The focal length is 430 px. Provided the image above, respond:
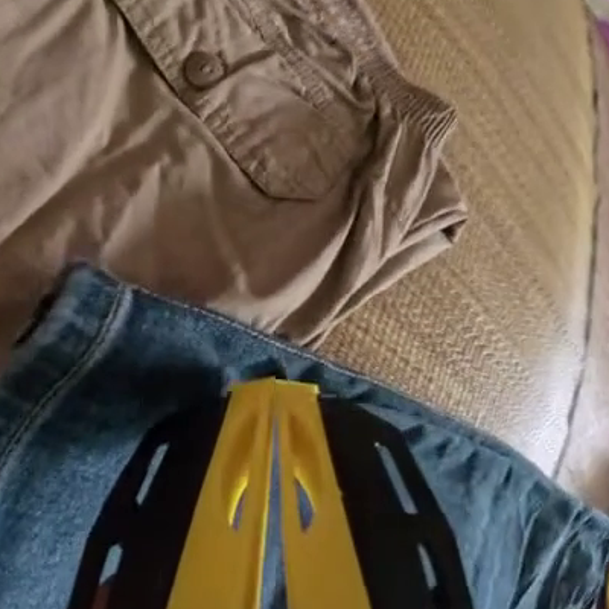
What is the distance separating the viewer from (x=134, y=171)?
24.9cm

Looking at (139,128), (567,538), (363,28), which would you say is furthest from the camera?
(567,538)

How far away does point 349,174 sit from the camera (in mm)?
334

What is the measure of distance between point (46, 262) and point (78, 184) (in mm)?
51

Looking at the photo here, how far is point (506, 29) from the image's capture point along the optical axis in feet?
2.287

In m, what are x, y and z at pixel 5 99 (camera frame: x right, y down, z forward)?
(-0.163, -0.123, 0.195)

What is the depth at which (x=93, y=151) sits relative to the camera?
0.237 meters

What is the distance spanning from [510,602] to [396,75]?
74.6 centimetres

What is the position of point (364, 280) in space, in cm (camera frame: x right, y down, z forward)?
(4.7, -1.9, 33.4)

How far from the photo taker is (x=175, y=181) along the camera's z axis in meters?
0.263

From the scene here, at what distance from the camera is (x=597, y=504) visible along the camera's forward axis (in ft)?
2.914

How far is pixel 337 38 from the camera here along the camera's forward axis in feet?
1.141

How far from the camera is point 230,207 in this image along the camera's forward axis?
0.925 feet

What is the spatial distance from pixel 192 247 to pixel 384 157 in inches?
7.01

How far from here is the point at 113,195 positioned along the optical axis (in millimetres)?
239

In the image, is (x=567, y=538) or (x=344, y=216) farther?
(x=567, y=538)

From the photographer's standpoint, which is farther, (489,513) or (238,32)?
(489,513)

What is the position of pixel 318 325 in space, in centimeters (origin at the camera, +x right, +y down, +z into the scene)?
(1.1, 1.4, 30.8)

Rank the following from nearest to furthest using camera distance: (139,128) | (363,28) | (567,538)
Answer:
(139,128), (363,28), (567,538)

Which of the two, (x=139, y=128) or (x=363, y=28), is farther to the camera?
(x=363, y=28)

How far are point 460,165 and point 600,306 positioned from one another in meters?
0.624

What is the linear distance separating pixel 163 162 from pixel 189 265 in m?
0.069

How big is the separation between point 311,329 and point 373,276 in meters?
0.086
